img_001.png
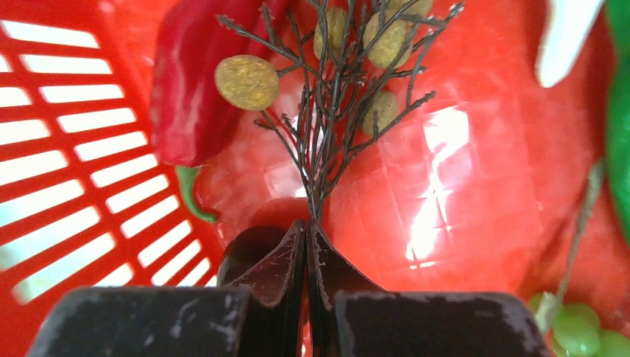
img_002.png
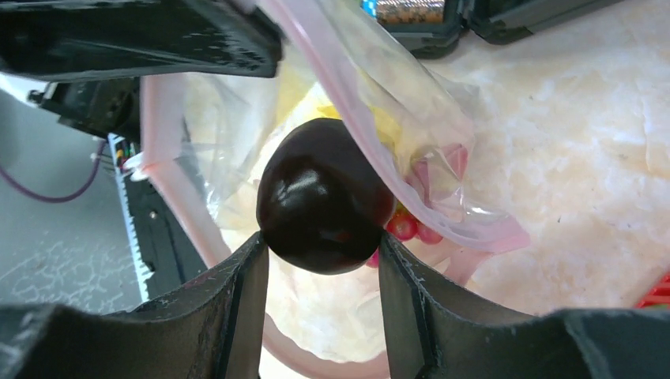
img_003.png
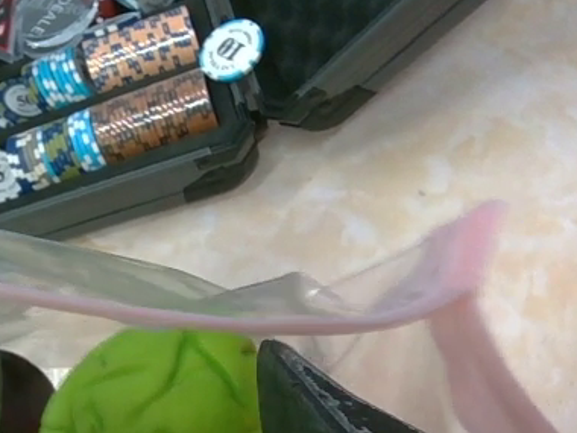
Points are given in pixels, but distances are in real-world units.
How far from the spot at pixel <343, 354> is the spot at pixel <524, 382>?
about 8.6 cm

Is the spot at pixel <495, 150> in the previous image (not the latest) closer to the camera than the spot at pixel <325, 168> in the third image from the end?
nope

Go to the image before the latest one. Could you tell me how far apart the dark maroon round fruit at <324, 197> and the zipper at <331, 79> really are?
about 4.4 cm

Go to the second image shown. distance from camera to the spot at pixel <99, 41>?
about 10.1 cm

